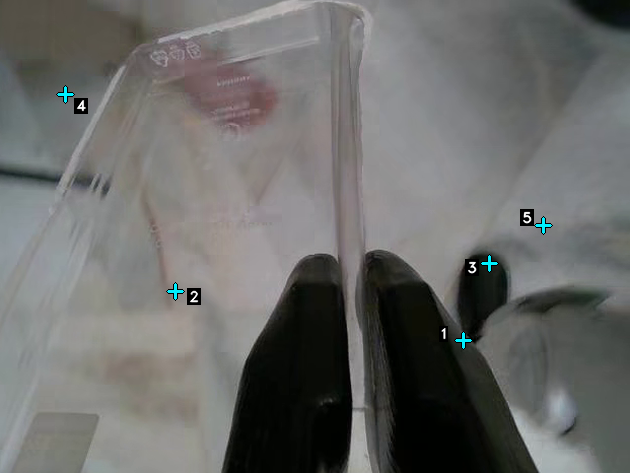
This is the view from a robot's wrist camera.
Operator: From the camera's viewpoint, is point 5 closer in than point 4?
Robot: yes
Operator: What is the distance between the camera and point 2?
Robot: Approximately 615 mm.
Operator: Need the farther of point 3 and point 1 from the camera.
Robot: Point 3 is more distant.
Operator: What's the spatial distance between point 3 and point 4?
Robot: 861 mm
